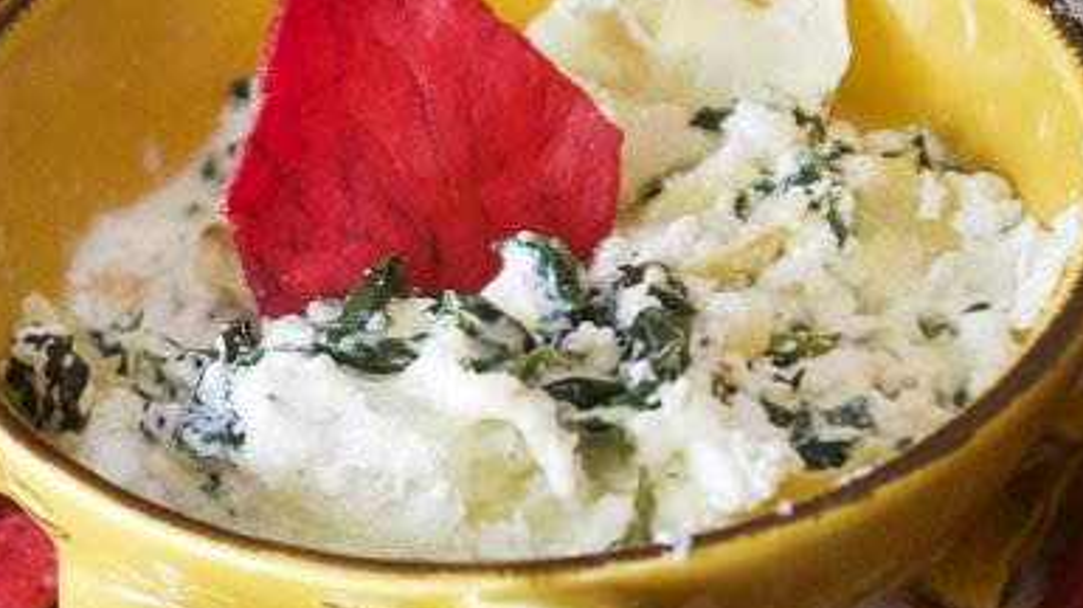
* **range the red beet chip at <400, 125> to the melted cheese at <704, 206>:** 4 centimetres.
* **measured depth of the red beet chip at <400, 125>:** 43 centimetres.
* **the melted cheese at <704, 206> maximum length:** 11 centimetres.
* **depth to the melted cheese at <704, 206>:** 43 centimetres.
